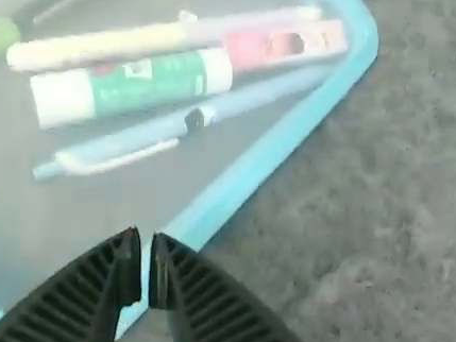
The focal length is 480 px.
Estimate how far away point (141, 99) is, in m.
0.21
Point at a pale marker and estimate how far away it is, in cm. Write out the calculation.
Pixel: (111, 44)
Endpoints: (6, 60), (319, 18)
Size in the image = sqrt((319 - 6)^2 + (60 - 18)^2) = 316 px
Actual size: about 15.0 cm
Depth = focal length * actual size / size in the image = 480 * 15.0 / 316 = 22.8 cm
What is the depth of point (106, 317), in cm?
10.7
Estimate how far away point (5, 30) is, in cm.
20.9
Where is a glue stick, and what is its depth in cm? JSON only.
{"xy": [132, 89], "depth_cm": 20.6}
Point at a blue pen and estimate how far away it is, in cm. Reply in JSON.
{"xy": [184, 121], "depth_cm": 21.5}
